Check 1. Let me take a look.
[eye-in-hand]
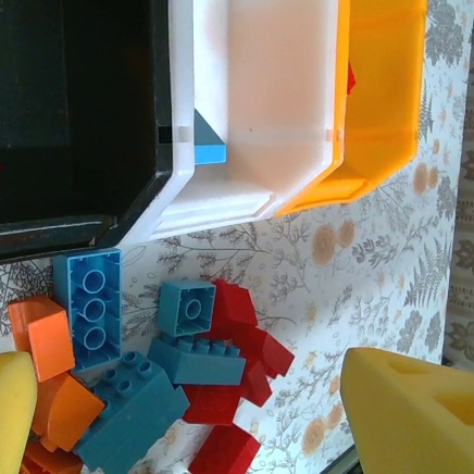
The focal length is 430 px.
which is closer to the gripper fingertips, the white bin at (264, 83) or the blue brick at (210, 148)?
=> the blue brick
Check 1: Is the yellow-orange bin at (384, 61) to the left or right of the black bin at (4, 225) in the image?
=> right
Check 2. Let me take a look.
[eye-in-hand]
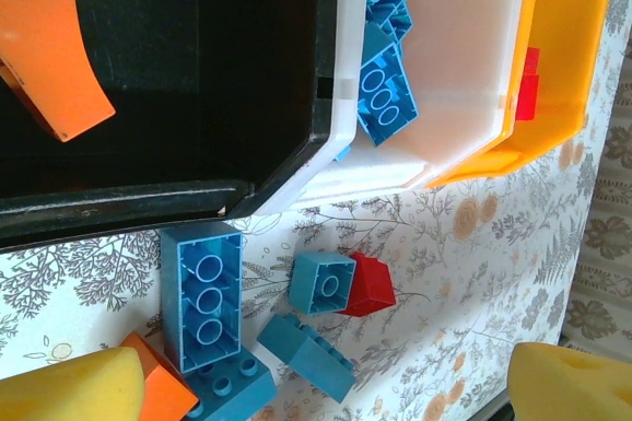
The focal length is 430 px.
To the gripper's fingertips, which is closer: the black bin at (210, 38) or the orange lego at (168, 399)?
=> the orange lego
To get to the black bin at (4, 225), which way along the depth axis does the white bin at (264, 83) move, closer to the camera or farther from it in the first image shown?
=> closer
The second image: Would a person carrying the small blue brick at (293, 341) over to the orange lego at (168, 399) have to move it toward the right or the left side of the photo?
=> left
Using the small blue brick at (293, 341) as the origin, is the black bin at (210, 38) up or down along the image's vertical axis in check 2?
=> up
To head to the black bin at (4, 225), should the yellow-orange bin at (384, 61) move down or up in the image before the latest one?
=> down
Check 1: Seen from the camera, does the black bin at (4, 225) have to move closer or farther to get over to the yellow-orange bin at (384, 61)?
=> farther
